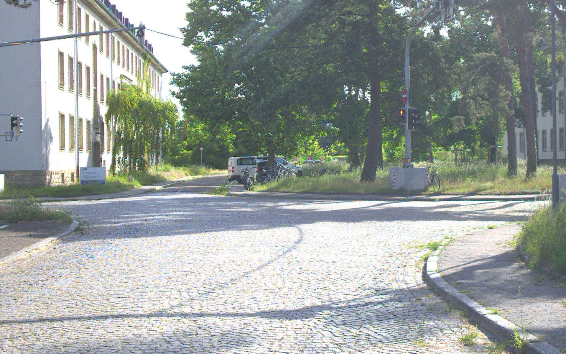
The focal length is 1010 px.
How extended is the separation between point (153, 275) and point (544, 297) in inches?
208

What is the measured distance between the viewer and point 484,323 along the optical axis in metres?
9.48

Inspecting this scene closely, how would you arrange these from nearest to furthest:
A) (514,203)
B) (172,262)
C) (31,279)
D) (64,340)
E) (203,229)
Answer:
(64,340) → (31,279) → (172,262) → (203,229) → (514,203)

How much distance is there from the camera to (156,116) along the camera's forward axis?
71.0 meters

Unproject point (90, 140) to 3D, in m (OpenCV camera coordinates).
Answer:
(-11.98, -2.06, 63.43)

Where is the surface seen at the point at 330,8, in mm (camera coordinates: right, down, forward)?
(2259, -7430, 45854)

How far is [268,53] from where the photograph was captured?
2289 inches

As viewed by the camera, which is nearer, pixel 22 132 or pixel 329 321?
pixel 329 321

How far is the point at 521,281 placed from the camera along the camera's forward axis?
12164 mm

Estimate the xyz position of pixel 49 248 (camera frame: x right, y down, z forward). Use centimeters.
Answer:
(-429, 137, 1868)

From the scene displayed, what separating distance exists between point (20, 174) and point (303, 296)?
139ft

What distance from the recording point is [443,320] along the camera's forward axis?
32.6 ft

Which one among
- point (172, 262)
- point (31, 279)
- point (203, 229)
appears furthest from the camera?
point (203, 229)

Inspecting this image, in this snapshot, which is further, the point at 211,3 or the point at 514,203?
the point at 211,3

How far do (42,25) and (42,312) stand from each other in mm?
43328

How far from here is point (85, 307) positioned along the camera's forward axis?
10.6m

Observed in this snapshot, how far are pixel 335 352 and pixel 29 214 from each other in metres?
17.2

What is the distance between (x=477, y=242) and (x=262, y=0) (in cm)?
4667

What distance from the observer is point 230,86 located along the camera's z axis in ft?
194

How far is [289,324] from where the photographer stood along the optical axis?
30.9 feet

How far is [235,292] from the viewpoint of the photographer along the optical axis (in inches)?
463

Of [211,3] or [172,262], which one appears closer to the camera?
[172,262]

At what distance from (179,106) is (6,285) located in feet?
193
